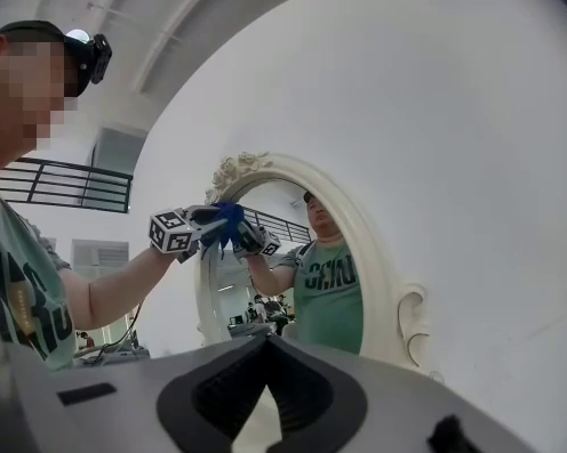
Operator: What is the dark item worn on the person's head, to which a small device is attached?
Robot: A cap.
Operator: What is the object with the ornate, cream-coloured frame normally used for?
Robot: It is normally used for viewing one's own reflection.
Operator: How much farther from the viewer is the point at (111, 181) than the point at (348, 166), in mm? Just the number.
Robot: 1839
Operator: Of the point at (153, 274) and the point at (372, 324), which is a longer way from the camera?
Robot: point at (153, 274)
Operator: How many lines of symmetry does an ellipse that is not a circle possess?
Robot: An ellipse that is not a circle possesses exactly two lines of symmetry.
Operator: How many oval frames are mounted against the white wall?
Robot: One frame.
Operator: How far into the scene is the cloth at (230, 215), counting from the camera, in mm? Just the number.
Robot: 471
